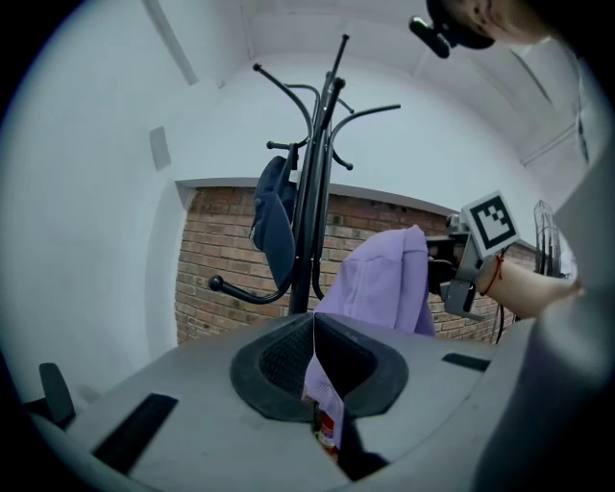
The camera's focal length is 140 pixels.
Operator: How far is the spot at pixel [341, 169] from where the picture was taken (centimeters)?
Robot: 56.9cm
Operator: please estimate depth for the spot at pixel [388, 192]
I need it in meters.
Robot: 0.560m
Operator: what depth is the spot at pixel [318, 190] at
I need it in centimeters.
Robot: 25.1cm
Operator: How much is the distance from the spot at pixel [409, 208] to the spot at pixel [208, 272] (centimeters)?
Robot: 112.6cm
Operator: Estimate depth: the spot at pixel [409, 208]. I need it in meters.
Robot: 0.691m
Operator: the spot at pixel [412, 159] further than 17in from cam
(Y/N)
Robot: Y
